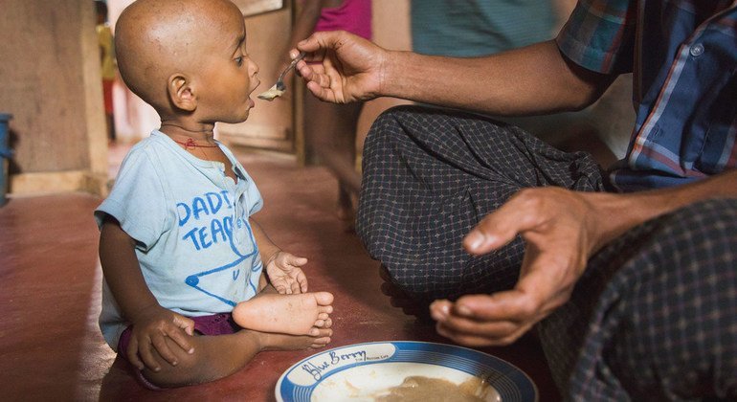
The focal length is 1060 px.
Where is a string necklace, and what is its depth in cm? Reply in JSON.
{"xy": [193, 145], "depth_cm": 124.1}
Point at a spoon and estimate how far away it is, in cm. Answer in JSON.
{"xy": [279, 81], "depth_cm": 133.4}
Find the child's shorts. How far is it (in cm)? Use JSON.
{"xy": [199, 326], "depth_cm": 121.1}
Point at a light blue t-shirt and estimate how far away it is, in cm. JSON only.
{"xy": [185, 231], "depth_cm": 119.2}
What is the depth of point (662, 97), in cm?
110.2
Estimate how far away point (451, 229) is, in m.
1.212
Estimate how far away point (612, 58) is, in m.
1.253
